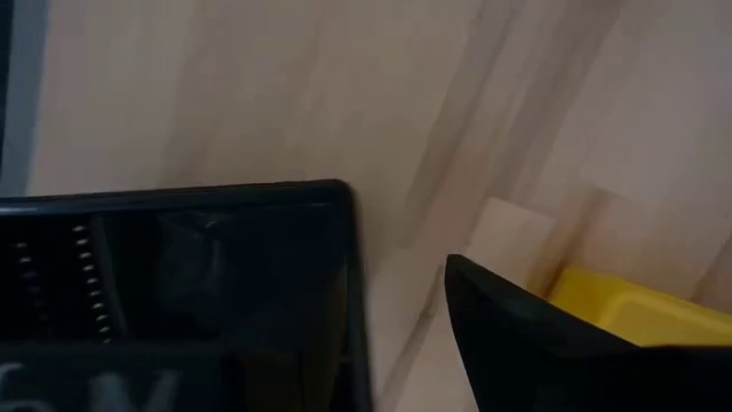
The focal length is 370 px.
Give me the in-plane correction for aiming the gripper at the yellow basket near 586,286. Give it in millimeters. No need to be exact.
Right by 99 millimeters, down by 44 millimeters.
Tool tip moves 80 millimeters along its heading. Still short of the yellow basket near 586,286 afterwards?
No.
